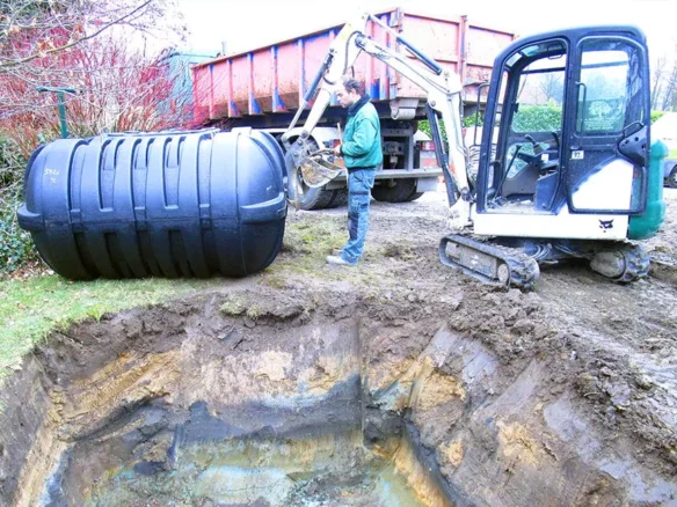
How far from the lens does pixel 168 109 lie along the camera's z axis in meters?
8.64

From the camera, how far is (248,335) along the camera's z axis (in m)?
3.97

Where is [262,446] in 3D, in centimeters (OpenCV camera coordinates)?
(-56, 143, 388)

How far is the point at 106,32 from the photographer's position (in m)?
6.92

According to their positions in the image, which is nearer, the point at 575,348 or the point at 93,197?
the point at 575,348

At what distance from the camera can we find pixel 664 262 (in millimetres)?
5161

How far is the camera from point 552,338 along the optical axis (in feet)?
10.5

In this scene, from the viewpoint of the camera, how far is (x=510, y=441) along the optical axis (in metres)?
2.94

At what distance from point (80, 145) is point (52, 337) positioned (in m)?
1.48

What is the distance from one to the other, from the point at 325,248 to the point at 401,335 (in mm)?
1744

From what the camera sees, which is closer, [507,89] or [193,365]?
[193,365]

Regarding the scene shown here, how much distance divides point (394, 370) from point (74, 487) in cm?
228

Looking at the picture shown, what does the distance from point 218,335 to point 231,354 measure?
0.18 metres

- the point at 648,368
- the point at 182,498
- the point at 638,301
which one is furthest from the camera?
the point at 638,301

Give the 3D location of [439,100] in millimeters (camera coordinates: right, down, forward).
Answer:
(980, -1484, 5045)

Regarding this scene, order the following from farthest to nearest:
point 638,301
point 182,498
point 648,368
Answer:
point 638,301, point 182,498, point 648,368

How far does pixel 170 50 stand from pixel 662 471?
8620mm

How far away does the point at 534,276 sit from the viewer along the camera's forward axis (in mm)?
4305

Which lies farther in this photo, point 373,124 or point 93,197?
point 373,124

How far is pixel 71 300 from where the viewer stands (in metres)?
3.87

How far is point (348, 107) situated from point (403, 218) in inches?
117

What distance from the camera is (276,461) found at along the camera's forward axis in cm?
387

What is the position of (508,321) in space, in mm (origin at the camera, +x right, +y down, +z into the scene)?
(1160, 463, 3566)
